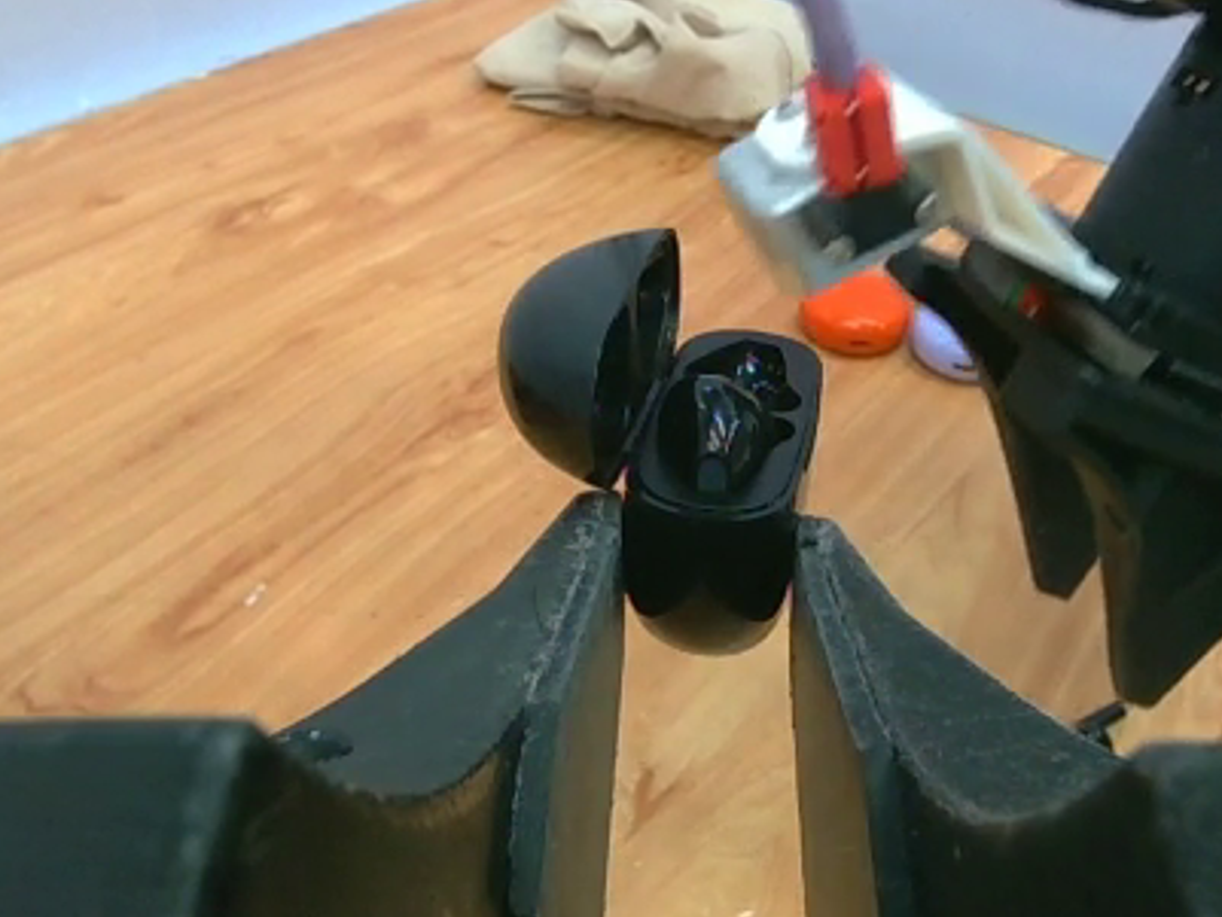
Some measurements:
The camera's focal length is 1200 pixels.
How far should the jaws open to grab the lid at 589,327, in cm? About 2.0cm.
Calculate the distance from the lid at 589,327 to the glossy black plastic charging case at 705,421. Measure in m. About 0.017m.
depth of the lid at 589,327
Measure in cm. About 13.5cm.
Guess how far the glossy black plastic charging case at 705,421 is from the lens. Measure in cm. About 13.5cm.
